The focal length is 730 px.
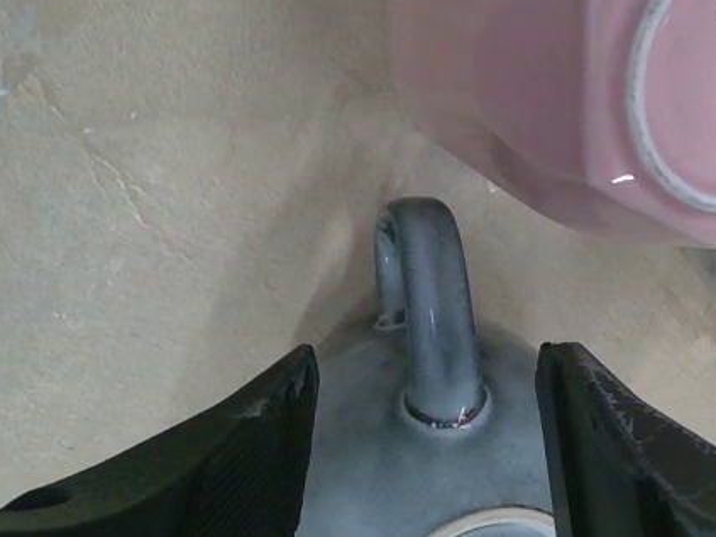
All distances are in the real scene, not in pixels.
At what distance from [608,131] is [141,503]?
0.273 feet

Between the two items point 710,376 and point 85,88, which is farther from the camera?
point 710,376

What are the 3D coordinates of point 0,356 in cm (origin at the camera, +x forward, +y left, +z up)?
(22.7, 10.0, -2.5)

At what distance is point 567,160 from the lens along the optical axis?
118 mm

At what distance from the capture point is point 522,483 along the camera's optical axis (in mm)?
166

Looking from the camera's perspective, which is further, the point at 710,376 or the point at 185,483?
the point at 710,376

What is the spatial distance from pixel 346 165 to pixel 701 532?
172 millimetres

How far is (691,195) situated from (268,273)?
0.460 feet

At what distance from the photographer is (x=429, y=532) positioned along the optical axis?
0.163 m

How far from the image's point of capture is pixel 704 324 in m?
0.261

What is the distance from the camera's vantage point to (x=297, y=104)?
21.1 centimetres

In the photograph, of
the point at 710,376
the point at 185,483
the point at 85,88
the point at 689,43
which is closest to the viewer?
the point at 185,483

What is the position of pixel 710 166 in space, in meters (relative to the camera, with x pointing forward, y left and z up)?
(0.115, -0.060, 0.017)

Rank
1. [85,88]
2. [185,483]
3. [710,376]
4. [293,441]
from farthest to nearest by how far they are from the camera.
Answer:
[710,376] → [85,88] → [293,441] → [185,483]

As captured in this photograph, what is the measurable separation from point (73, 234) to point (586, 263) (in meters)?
0.159

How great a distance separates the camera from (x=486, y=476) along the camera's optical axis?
6.47 inches

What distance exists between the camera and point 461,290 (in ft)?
0.566

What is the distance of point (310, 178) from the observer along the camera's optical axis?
8.64 inches

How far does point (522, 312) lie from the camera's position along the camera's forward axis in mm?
247

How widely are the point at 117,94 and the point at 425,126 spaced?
0.082 meters

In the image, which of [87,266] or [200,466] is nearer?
[200,466]

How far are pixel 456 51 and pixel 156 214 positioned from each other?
0.110 m

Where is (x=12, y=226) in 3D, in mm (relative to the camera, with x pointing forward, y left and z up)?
(213, 91, 12)
